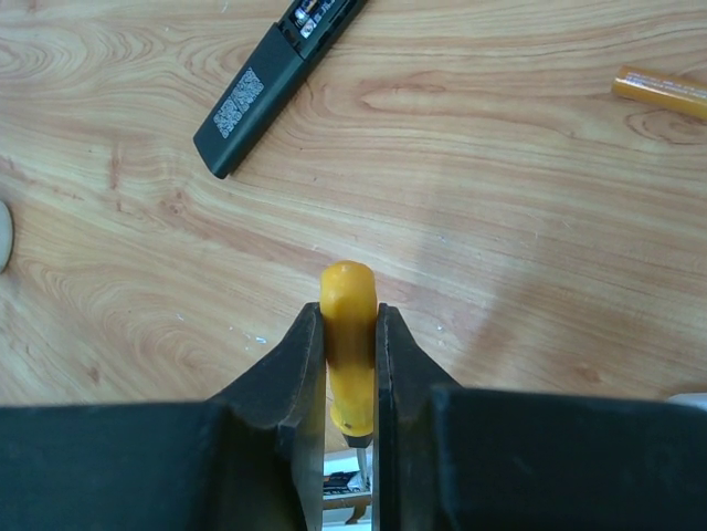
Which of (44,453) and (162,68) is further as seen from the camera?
(162,68)

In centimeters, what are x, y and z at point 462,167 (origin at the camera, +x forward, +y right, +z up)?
(21.5, 4.9, 4.4)

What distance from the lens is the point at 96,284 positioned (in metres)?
0.39

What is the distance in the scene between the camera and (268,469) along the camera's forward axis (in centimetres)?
5.2

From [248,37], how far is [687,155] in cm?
24.9

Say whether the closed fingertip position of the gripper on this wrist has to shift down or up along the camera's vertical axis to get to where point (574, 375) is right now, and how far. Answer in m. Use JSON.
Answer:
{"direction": "down", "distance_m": 0.026}

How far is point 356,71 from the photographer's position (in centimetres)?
24.9

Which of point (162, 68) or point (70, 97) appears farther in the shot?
point (70, 97)

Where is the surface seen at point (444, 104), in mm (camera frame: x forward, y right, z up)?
(221, 42, 75)

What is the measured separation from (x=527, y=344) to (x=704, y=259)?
0.226 ft

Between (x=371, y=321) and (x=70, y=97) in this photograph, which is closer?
(x=371, y=321)

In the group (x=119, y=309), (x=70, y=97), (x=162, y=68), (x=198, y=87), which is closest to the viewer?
(x=198, y=87)

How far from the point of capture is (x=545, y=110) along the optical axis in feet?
0.64

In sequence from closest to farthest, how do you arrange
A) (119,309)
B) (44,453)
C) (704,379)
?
(44,453) < (704,379) < (119,309)

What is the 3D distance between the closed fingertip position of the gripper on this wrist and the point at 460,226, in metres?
0.09

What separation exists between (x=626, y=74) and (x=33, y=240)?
1.675ft

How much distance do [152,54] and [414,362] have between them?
357 millimetres

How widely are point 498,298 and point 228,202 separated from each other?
182 mm

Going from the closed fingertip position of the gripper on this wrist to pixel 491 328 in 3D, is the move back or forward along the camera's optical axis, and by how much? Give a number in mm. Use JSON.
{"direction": "forward", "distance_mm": 56}

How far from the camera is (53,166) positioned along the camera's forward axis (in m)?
0.44

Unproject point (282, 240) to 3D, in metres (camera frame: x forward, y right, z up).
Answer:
(0.276, -0.042, 0.014)

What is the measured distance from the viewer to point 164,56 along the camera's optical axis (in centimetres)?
34.8

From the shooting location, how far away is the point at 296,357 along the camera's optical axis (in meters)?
0.10

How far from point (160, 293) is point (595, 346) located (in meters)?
0.28

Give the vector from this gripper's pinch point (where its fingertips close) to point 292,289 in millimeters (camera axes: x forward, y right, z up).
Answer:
(121, -27, 4)

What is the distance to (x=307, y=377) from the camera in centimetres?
9.1

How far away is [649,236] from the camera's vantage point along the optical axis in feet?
0.57
